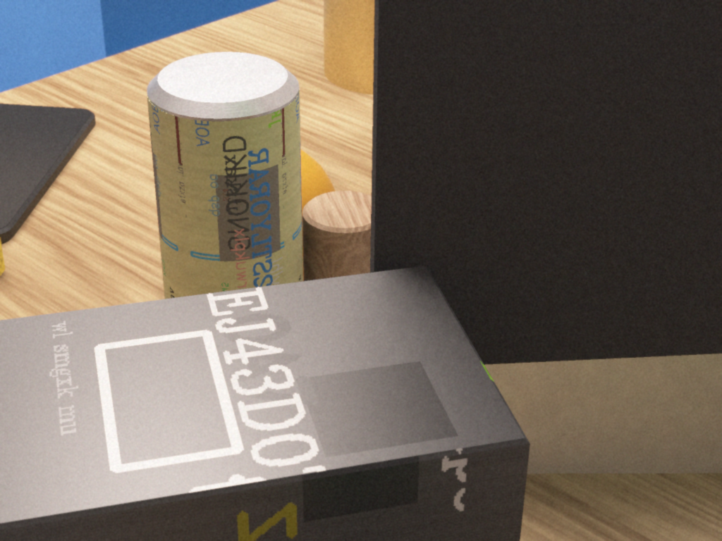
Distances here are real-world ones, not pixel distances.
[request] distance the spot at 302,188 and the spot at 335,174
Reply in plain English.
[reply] Close to 0.143 m.
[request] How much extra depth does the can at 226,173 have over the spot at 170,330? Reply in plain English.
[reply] Depth difference is 0.173 m.
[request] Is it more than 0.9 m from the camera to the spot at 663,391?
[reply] Nope.
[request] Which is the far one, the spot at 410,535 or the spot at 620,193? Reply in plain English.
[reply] The spot at 620,193 is the more distant one.
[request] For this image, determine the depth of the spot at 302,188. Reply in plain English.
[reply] 0.518 m.
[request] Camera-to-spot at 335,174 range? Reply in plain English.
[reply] The depth is 0.659 m.
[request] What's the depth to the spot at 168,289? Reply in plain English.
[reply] Looks like 0.458 m.
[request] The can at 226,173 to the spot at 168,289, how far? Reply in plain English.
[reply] Looks like 0.061 m.
